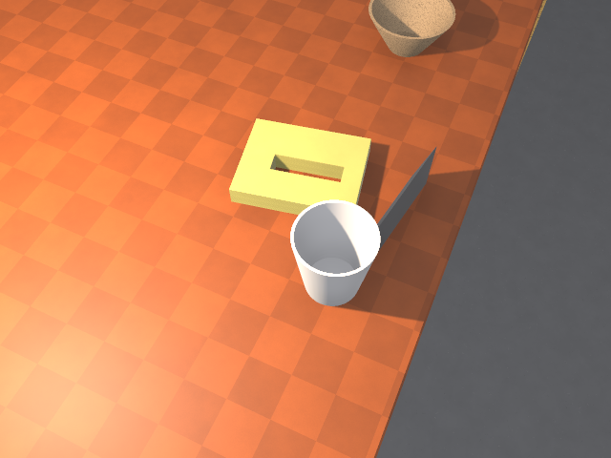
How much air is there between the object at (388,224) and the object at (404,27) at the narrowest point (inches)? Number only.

6.9

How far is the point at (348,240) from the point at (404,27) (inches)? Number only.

14.6

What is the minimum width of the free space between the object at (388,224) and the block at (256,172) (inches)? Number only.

0.8

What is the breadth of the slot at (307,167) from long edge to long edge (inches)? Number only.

0.9

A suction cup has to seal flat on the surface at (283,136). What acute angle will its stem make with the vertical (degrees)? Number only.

0

